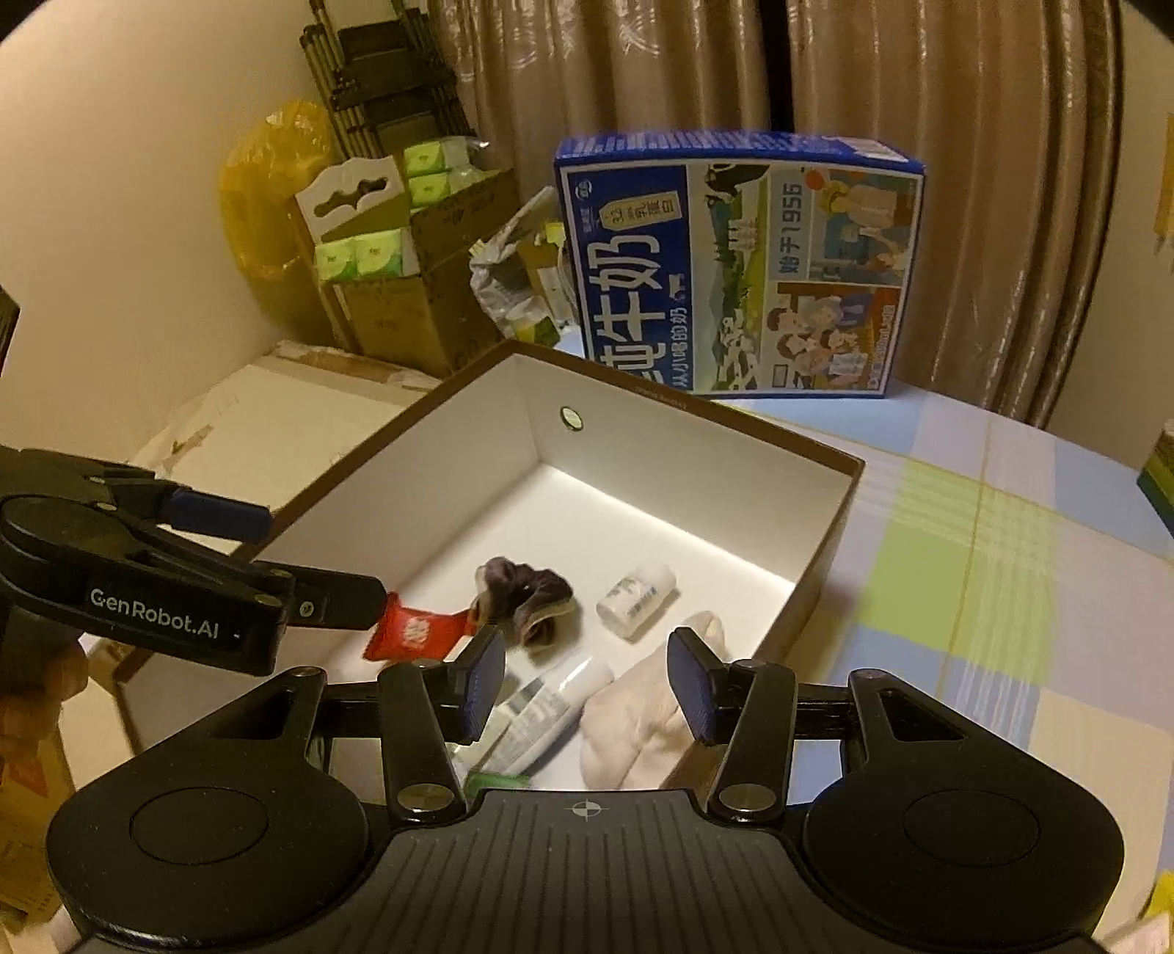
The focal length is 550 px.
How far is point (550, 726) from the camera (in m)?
0.27
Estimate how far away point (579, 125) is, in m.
1.28
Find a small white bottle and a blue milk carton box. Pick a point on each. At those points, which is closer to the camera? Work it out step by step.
Small white bottle: at (635, 598), depth ≈ 31.8 cm
Blue milk carton box: at (734, 266), depth ≈ 37.9 cm
Comparison: 31.8 < 37.9
Answer: small white bottle
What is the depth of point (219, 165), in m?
1.01
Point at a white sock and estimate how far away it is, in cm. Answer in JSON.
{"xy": [635, 732], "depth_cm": 23.2}
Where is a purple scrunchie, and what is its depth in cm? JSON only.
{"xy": [524, 591], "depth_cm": 32.5}
